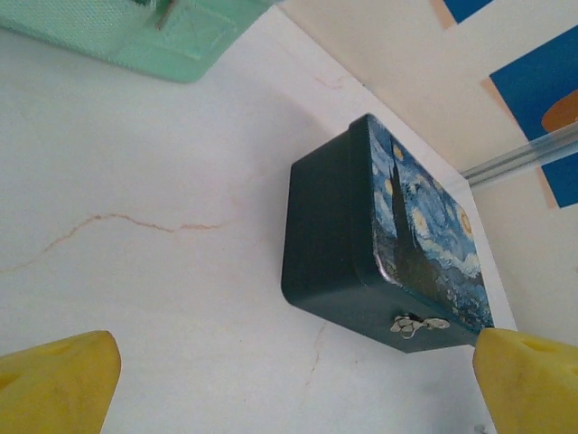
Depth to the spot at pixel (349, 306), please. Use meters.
0.224m
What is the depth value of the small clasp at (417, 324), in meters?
0.240m
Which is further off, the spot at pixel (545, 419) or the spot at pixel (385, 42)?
the spot at pixel (385, 42)
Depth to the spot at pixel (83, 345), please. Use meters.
0.082m
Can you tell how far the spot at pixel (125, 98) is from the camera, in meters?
0.198m
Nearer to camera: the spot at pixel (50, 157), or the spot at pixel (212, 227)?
the spot at pixel (50, 157)
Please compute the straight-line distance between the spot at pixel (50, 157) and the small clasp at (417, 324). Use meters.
0.234m
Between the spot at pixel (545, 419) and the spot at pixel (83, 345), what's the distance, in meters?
0.099m
